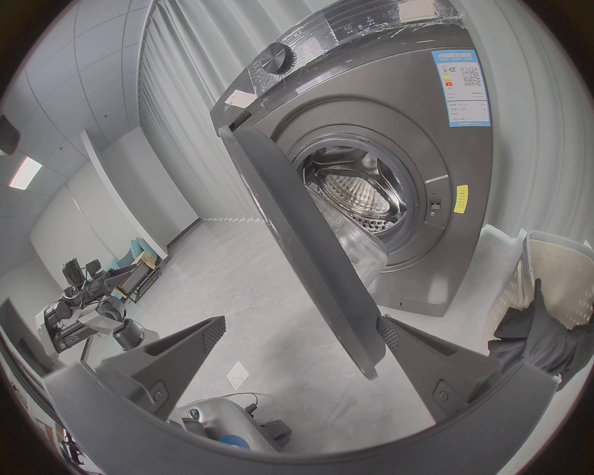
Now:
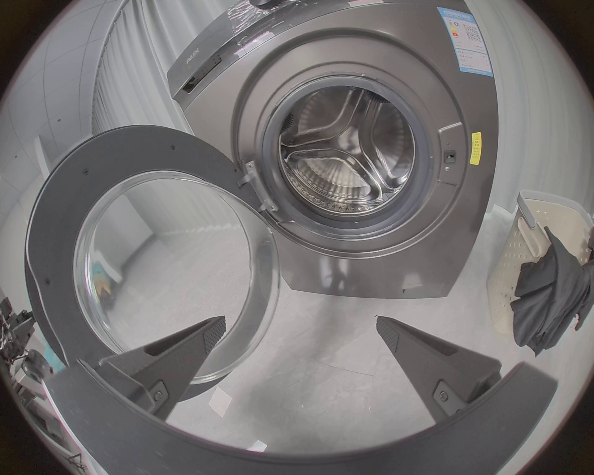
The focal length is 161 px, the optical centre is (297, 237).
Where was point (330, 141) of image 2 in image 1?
[353, 162]
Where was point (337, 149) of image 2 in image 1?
[357, 170]
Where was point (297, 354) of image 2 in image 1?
[305, 338]
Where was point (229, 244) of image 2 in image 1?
[266, 236]
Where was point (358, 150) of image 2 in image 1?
[377, 172]
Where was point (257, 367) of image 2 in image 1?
[273, 343]
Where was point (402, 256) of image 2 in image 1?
[396, 276]
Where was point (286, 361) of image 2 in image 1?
[296, 342]
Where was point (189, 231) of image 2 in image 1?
[232, 219]
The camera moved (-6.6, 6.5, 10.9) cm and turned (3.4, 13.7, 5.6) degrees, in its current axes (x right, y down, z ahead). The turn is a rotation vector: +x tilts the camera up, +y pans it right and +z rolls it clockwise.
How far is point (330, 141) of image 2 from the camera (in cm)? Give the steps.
Same point in image 1: (353, 162)
Lens distortion: too large to triangulate
Depth ≈ 48.7 cm
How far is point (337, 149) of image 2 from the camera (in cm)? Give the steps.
Same point in image 1: (357, 170)
Lens distortion: too large to triangulate
Depth ≈ 49.7 cm
